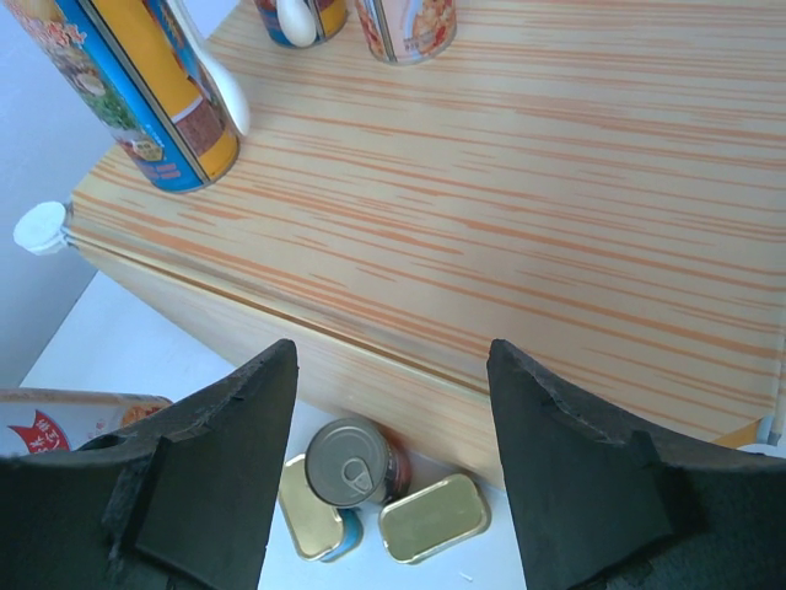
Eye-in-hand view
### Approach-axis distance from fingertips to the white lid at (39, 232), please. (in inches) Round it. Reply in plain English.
Along the tool axis, the white lid at (39, 232) sits beyond the tool tip by 6 in.

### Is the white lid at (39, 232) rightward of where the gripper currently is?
No

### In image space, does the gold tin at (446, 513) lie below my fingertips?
Yes.

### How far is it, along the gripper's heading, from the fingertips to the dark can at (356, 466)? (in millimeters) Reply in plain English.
The axial distance from the jaws to the dark can at (356, 466) is 62 mm.

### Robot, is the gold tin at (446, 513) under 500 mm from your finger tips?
Yes

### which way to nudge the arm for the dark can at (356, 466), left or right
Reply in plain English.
With respect to the fingers, the dark can at (356, 466) is located on the left.

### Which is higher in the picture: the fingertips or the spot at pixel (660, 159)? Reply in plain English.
In the picture, the spot at pixel (660, 159) appears higher than the fingertips.

